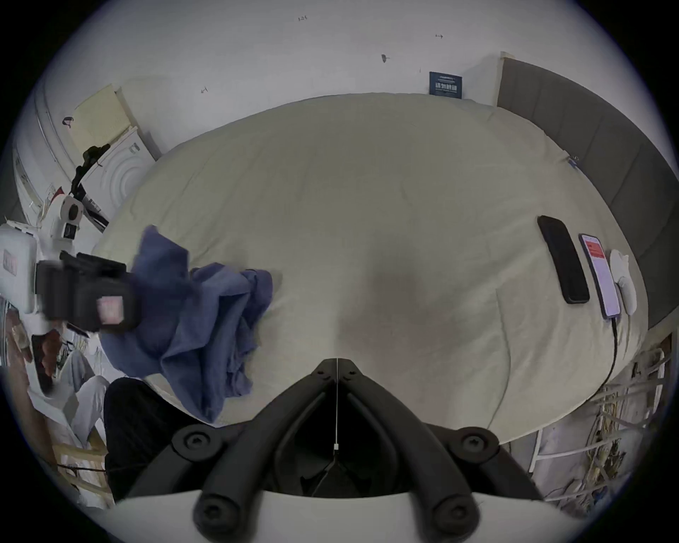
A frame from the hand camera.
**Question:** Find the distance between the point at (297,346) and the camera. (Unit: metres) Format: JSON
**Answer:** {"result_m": 0.183}

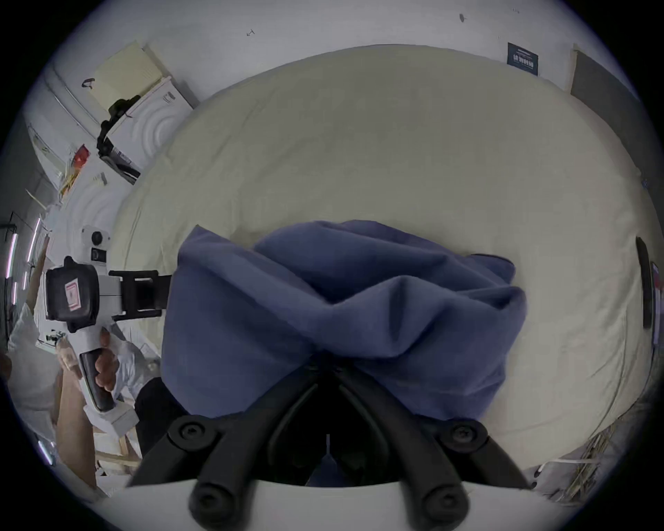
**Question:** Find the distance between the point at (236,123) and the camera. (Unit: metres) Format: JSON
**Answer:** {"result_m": 0.305}

